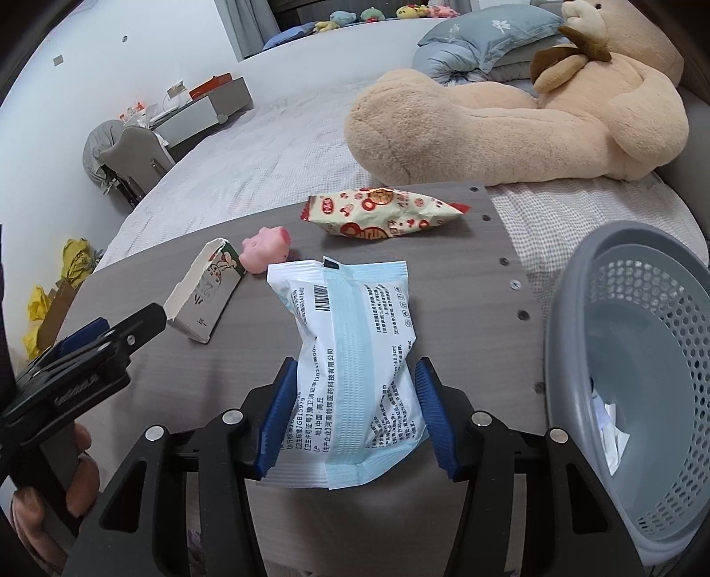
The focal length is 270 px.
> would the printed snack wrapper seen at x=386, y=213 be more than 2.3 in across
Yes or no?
No
